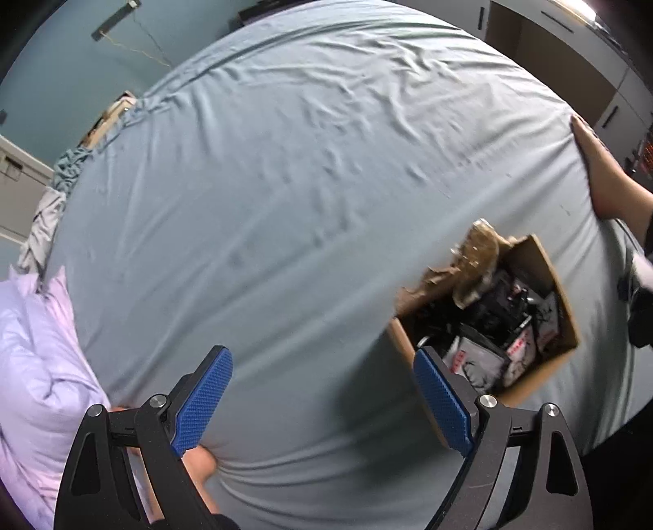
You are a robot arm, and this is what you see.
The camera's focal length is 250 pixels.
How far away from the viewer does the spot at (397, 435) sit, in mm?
approximately 229 mm
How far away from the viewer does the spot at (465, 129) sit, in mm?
approximately 294 mm
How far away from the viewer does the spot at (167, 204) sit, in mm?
approximately 361 mm
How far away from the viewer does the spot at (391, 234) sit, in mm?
approximately 282 mm
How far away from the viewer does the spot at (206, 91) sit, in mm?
approximately 432 mm
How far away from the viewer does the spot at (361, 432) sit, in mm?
approximately 237 mm
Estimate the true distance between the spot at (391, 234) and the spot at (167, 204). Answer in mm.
approximately 366 mm
